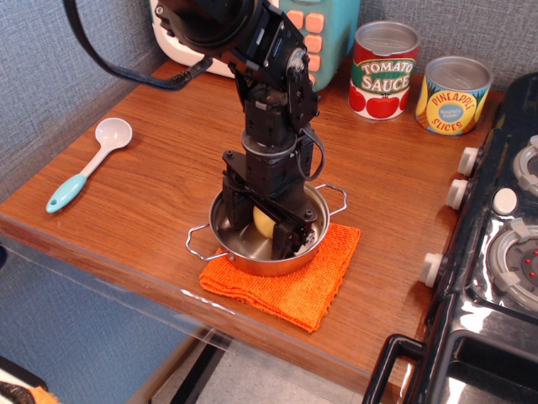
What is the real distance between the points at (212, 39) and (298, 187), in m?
0.175
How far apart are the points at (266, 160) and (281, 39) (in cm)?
9.8
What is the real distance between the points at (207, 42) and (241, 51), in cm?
3.1
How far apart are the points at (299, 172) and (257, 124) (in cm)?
6.3
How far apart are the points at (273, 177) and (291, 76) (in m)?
0.088
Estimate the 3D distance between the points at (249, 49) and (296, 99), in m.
0.063
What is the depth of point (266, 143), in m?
0.357
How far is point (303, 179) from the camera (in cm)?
40.3
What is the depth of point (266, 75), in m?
0.291
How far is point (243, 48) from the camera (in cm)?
26.9
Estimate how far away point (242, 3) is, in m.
0.237
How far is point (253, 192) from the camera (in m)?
0.393
